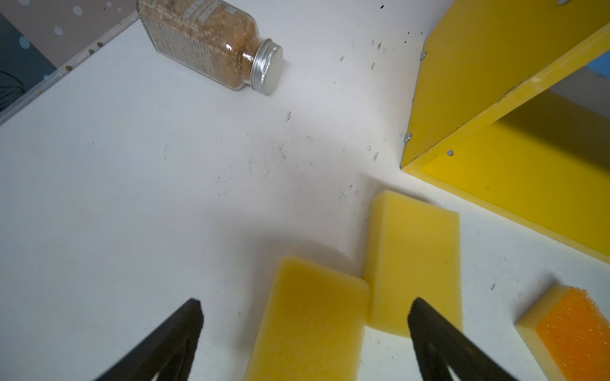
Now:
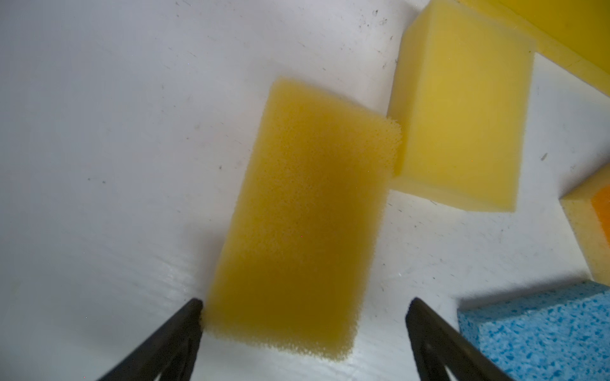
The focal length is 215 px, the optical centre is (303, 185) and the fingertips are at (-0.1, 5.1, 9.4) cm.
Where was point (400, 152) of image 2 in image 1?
[369, 306]
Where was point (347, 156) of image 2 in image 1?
[330, 316]
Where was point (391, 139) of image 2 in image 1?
[362, 296]
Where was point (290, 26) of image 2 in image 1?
[292, 202]
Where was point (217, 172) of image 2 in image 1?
[237, 317]
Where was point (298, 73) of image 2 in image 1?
[297, 235]
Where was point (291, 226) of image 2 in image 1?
[291, 373]
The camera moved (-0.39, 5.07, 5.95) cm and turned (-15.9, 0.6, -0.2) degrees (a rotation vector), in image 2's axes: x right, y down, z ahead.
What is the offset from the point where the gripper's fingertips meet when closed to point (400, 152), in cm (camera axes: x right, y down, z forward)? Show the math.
Same point in image 1: (369, 306)
Lens distortion: small, but non-square pixels can throw off triangulation
Estimated depth ≈ 11.3 cm
Right of the camera = (x - centre x) × depth / focal length = (400 - 303) × 11.3 / 215 = 5.1 cm
Down from the camera = (y - centre y) × depth / focal length = (152 - 185) × 11.3 / 215 = -1.7 cm
From the fingertips = (right, down, depth) - fingertips = (5.1, -1.7, 11.3) - (-0.1, 5.1, 9.4) = (5.2, -6.8, 1.9) cm
Between the fingers? no
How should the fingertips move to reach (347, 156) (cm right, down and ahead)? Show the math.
Same point in image 1: (330, 316)
Lens distortion: small, but non-square pixels can throw off triangulation
Estimated depth ≈ 9.8 cm
Right of the camera = (x - centre x) × depth / focal length = (347 - 303) × 9.8 / 215 = 2.0 cm
Down from the camera = (y - centre y) × depth / focal length = (156 - 185) × 9.8 / 215 = -1.3 cm
From the fingertips = (right, down, depth) - fingertips = (2.0, -1.3, 9.8) - (-0.1, 5.1, 9.4) = (2.1, -6.4, 0.4) cm
Between the fingers? no
